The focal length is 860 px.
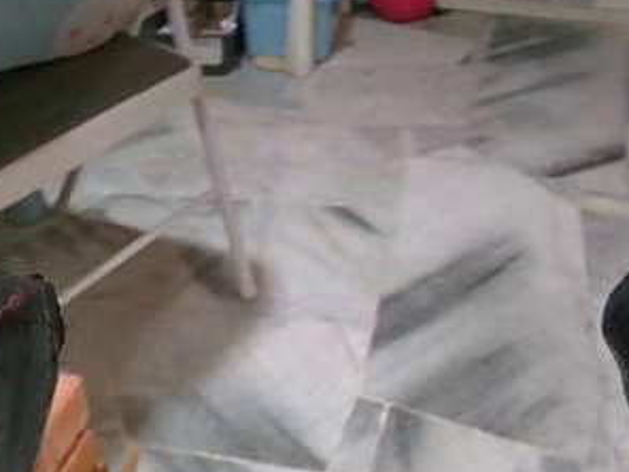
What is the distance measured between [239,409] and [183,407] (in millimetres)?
74

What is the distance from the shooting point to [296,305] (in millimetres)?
1303

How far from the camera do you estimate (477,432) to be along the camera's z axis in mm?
1109

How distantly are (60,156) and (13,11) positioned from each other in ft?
0.529

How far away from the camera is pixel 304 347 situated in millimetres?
1230

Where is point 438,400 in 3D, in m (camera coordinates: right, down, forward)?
(0.165, 0.221, 1.152)

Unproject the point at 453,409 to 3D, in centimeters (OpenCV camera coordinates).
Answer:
(18.2, 23.0, 113.8)

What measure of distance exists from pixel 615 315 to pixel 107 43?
106.9 cm

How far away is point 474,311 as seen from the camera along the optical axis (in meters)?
1.301

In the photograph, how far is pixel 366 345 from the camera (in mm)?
1237

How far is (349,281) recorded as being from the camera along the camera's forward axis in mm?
1353

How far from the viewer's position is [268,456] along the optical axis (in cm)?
106.8

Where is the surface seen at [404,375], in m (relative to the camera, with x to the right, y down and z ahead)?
(0.123, 0.193, 1.187)

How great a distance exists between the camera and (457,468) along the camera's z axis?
106.1 cm

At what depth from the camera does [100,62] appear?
3.463 ft
